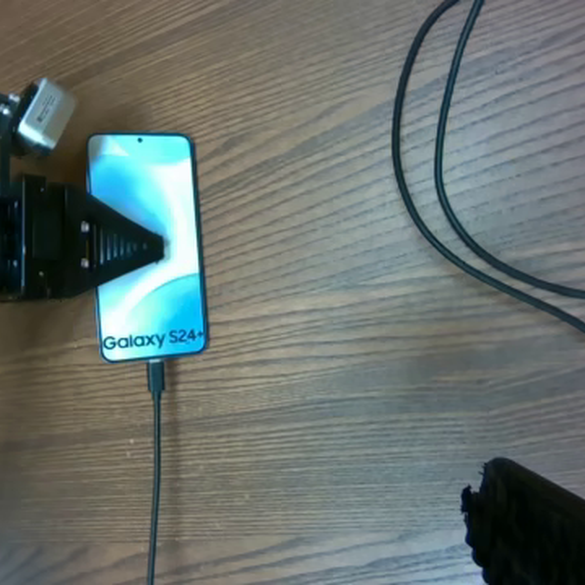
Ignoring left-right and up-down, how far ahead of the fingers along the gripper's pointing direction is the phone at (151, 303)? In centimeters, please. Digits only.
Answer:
26.5
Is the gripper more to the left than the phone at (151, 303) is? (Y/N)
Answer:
N
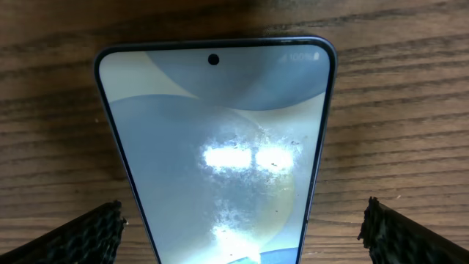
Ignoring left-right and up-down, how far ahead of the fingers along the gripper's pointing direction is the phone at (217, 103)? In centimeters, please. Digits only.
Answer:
0.6
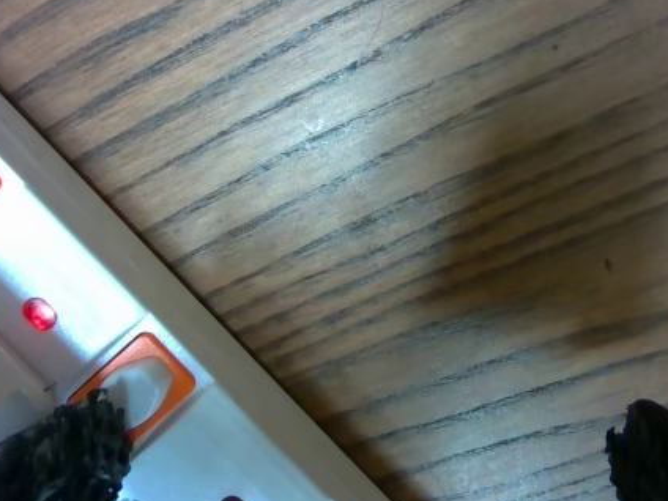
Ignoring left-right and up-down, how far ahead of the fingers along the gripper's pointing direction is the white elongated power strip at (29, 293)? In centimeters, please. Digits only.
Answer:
1.1
